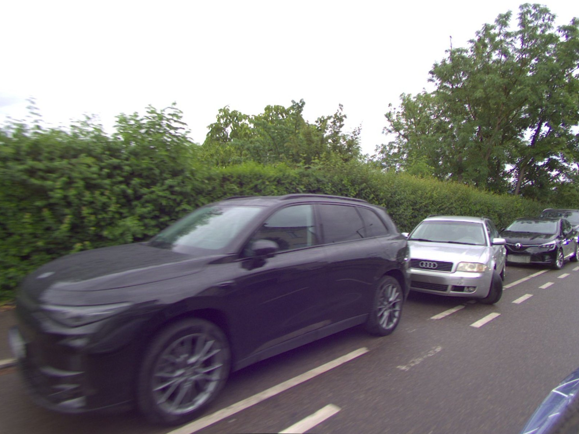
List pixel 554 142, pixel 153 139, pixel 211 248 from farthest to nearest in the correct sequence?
pixel 554 142
pixel 153 139
pixel 211 248

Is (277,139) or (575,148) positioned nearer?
(277,139)

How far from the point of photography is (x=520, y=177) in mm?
25017

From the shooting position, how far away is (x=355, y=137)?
12.4 m

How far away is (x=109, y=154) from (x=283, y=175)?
400 cm

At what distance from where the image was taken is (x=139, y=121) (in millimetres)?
6661

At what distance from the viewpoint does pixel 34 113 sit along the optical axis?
17.1 feet

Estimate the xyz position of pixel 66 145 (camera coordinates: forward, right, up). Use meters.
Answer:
(5.33, -3.39, 1.04)

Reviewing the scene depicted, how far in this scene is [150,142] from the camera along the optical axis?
6068mm

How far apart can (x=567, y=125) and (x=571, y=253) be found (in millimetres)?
17387

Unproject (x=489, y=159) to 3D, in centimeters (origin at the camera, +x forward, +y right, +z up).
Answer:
(2286, 1239, 344)

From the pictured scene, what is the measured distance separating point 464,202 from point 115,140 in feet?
47.3

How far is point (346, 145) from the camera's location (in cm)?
1297

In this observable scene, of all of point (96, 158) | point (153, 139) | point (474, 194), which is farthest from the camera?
point (474, 194)

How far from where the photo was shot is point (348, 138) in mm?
12849

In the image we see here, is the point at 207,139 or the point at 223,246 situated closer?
the point at 223,246

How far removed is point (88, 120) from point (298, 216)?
420 cm

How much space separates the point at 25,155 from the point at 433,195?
41.8 ft

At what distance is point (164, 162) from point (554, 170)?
31425mm

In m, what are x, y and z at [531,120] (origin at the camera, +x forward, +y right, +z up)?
(24.02, 15.73, 6.07)

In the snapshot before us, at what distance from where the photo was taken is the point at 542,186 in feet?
88.9

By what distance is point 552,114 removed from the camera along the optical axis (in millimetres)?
22437
